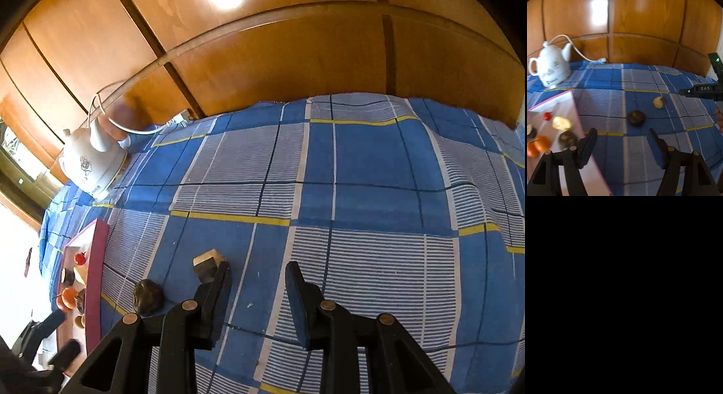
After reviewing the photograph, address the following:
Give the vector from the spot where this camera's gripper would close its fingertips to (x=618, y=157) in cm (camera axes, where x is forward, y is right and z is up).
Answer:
(2.9, -0.7, -7.4)

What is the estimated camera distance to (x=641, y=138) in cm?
19.4

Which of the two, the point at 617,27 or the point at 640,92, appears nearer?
the point at 640,92

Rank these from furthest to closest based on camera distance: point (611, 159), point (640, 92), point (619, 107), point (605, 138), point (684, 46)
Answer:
1. point (684, 46)
2. point (640, 92)
3. point (619, 107)
4. point (605, 138)
5. point (611, 159)

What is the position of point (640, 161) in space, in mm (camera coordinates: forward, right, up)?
(154, 32, -127)

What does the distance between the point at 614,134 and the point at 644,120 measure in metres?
0.077

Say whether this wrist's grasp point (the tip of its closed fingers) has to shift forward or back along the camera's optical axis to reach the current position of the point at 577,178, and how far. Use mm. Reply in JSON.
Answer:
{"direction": "back", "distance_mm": 92}

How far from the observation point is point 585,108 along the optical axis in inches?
9.39

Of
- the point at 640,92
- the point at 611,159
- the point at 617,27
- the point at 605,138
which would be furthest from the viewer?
the point at 617,27

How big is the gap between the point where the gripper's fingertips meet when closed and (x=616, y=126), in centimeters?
8.8

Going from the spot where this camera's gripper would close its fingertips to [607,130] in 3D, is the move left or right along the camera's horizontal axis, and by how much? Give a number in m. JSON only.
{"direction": "left", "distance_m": 0.035}

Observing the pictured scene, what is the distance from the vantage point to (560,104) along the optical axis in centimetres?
23.9

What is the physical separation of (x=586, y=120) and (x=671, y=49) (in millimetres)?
546

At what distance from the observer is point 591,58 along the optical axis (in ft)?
1.481

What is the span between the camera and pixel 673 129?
0.215m

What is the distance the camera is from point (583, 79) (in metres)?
0.336

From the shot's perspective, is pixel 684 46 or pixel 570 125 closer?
pixel 570 125

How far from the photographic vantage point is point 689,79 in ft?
1.275

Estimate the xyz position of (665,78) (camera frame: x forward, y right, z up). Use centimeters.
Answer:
(39.7, 18.7, 9.4)

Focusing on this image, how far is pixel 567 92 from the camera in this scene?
0.240m

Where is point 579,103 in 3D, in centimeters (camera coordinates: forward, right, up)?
(25.2, -13.3, -1.3)

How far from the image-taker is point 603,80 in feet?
1.103

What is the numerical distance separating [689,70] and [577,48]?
2.350 feet

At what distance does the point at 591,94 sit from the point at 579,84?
0.249 ft

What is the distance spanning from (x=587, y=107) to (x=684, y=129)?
28.3 centimetres

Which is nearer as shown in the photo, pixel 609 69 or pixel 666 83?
pixel 666 83

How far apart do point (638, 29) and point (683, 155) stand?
19.33 inches
